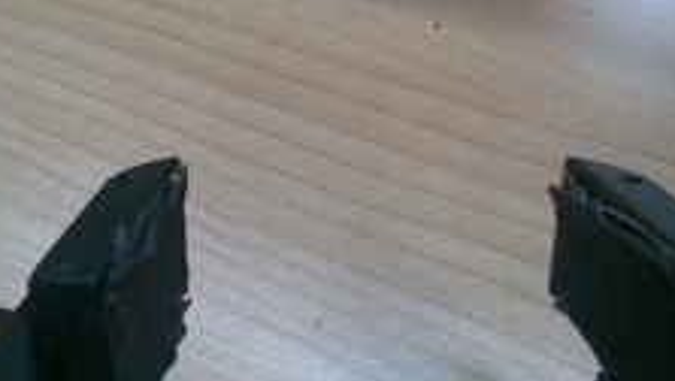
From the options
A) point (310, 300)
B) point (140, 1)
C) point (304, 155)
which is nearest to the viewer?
point (310, 300)

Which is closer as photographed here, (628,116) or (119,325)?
(119,325)

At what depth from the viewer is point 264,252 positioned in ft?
0.495

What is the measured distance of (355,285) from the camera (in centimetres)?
14.6

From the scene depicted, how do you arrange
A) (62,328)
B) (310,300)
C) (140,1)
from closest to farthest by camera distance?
(62,328), (310,300), (140,1)

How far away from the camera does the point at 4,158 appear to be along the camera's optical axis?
166 millimetres

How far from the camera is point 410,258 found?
0.491ft

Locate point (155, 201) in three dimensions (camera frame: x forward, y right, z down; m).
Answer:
(0.084, -0.023, 0.001)

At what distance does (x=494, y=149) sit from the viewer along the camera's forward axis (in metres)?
0.166

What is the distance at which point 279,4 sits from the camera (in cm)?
19.7

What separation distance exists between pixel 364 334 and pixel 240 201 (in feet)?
0.145

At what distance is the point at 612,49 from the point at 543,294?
0.265ft

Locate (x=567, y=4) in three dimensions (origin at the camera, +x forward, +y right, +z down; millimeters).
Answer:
(195, 68, -55)

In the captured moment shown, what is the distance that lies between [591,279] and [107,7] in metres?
0.165

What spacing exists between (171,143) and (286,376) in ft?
0.224

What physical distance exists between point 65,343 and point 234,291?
0.079 meters

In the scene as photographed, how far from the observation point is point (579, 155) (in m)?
0.165

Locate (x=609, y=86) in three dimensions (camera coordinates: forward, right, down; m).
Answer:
(0.178, 0.073, -0.028)

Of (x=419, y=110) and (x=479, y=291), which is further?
(x=419, y=110)

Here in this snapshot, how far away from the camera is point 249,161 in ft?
0.541

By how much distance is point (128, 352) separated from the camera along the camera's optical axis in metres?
0.071

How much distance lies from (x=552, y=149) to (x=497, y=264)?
37 millimetres

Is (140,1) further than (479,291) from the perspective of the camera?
Yes
